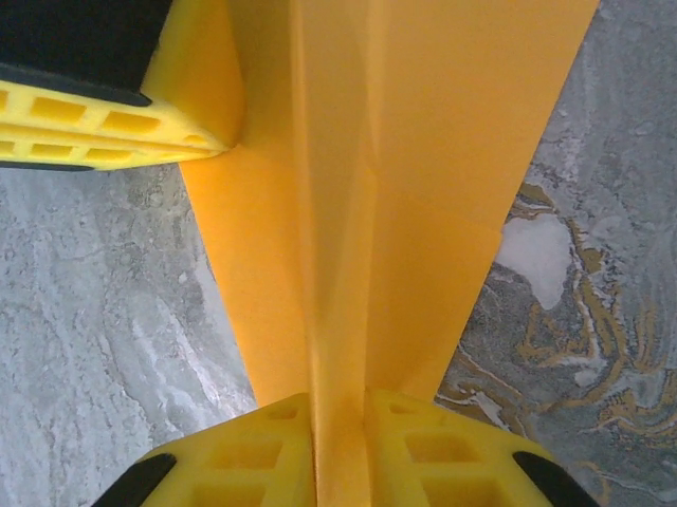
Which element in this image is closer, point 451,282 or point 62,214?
point 451,282

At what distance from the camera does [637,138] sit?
9.3 centimetres

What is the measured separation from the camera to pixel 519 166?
0.321 feet

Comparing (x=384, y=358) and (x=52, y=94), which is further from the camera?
(x=384, y=358)

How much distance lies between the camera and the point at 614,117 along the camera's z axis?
9.5cm

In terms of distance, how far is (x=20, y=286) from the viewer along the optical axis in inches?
4.87

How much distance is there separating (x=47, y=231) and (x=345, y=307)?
0.095m

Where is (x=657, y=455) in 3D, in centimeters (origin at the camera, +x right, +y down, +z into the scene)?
(6.7, 4.3, 8.7)

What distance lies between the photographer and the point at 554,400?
0.092 meters

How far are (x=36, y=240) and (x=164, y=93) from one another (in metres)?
0.084

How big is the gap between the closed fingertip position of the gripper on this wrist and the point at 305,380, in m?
0.014

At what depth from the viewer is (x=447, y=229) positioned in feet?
0.326

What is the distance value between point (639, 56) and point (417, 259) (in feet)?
0.228

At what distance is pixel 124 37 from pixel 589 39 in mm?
101

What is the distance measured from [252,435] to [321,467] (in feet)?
0.083

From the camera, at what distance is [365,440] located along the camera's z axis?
0.304 feet

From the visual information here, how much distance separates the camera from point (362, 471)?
92 mm

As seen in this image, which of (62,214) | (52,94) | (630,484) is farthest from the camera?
(62,214)

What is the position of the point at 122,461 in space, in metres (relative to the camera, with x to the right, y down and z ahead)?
(-0.059, 0.057, 0.111)

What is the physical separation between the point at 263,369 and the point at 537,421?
66mm

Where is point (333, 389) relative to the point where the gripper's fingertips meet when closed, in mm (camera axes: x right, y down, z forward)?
(-2, -5, 1)

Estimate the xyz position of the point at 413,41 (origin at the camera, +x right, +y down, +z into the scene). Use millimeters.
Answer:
(18, -53, 103)

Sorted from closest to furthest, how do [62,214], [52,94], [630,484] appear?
[52,94]
[630,484]
[62,214]

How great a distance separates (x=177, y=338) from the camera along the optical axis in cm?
11.2

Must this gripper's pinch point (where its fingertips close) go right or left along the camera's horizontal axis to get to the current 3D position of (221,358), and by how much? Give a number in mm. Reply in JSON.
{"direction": "left", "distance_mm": 32}

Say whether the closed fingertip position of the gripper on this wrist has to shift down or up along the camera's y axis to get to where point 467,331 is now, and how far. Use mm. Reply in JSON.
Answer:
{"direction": "up", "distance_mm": 17}
